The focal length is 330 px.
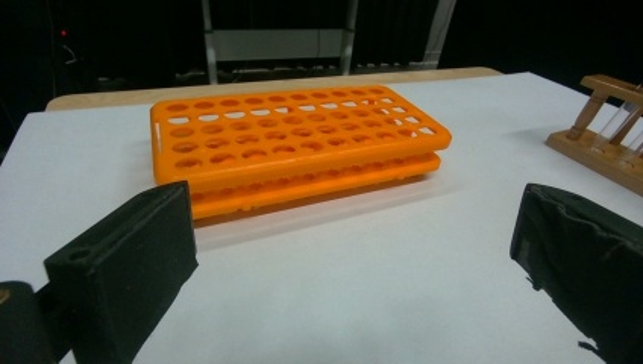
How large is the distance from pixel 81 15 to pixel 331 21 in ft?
4.446

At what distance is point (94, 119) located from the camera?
0.348 meters

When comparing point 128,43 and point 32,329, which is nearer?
point 32,329

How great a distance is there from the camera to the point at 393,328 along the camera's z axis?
7.53 inches

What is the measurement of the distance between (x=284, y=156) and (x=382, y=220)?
0.308 ft

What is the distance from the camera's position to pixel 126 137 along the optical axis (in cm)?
32.6

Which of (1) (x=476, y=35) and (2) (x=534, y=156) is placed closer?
(2) (x=534, y=156)

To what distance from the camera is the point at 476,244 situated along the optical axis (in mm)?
253

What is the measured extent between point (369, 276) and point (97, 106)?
15.26 inches

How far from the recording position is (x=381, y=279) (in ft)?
0.715

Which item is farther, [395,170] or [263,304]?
[395,170]

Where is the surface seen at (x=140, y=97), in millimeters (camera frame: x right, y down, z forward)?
(-240, -113, 436)

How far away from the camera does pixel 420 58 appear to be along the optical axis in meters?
2.633

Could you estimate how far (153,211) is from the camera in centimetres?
6.9

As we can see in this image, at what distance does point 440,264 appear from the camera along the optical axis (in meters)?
0.233

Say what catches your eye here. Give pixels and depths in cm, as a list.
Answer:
- orange rack [296,140]: 26.2 cm
- wooden rack [605,152]: 36.9 cm

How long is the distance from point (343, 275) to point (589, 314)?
0.159 meters

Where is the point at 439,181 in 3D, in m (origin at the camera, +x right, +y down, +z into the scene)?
(0.115, -0.001, 0.317)
